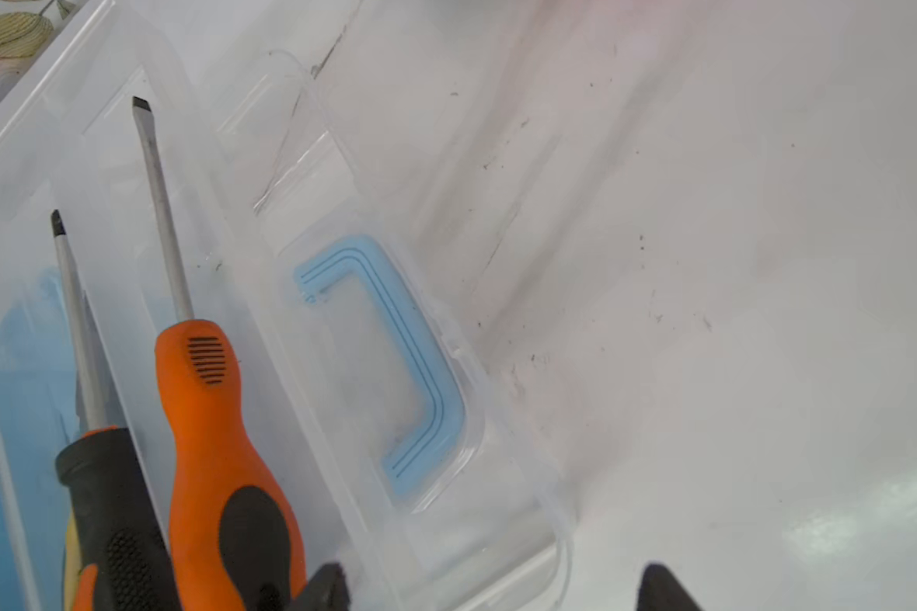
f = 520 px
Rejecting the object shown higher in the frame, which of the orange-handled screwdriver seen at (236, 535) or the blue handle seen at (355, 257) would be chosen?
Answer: the orange-handled screwdriver
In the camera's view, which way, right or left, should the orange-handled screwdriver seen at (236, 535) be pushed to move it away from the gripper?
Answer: left
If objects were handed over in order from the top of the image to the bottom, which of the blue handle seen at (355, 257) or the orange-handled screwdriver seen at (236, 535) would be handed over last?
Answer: the orange-handled screwdriver
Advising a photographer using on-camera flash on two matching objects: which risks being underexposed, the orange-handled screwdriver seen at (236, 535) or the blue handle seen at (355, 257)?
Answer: the blue handle
